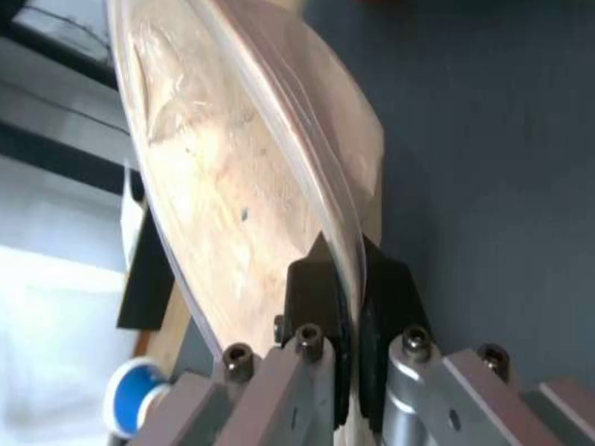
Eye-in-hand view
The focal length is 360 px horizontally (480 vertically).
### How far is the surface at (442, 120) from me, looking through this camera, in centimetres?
It's 20.9 cm away.

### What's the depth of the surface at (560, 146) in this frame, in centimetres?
15.2 cm from the camera.

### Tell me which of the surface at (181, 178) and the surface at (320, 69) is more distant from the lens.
I think the surface at (181, 178).

